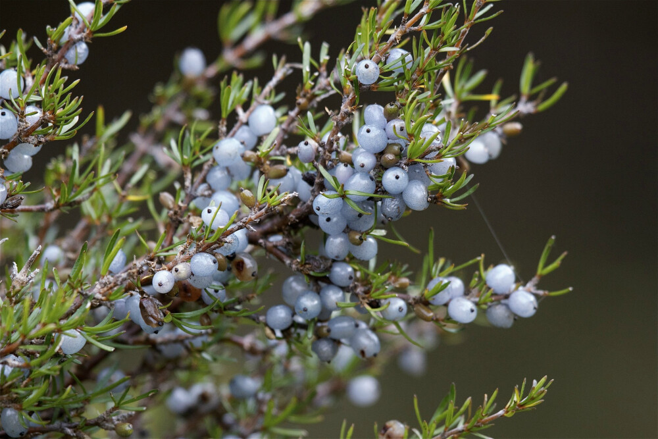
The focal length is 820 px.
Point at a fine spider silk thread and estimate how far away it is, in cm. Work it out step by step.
Location: (494, 234)
Endpoints: (471, 193), (523, 283)
Size in pixels = sqrt((523 - 471)^2 + (283 - 193)^2) = 104 px
Actual size ≈ 2.3 cm
Distance from the camera = focal length * actual size / size in pixels = 820 * 2.3 / 104 = 18.1 cm
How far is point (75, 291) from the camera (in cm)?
14.0
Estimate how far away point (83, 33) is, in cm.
15.4
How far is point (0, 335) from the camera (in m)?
0.135
